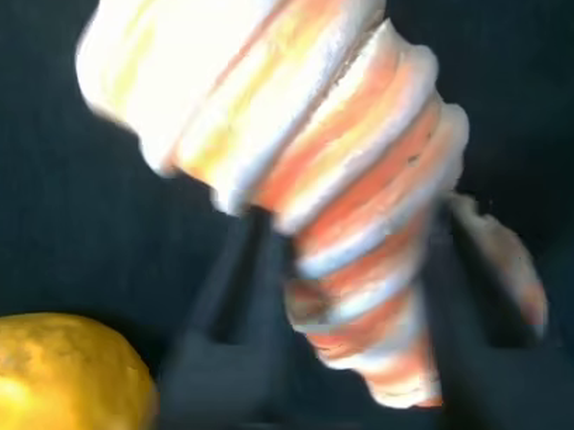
- Pixel column 224, row 139 and pixel column 113, row 422: which one is nearer to the camera?
- Should be pixel column 224, row 139.
- Is pixel column 540, row 110 farther from the camera than pixel column 355, row 240, or is it the other way around?
- Pixel column 540, row 110 is further.
- Compute the depth of pixel column 283, row 219 in camera coordinates. Roughly is fine.
- It's about 4 inches away.
- Which is at a greater distance from the camera, pixel column 394, row 423 or pixel column 283, row 146?
- Pixel column 394, row 423.
- Tell me how far it is between pixel column 224, row 139 and pixel column 540, row 110. Roughly is fine.
- It comes to 3 inches.
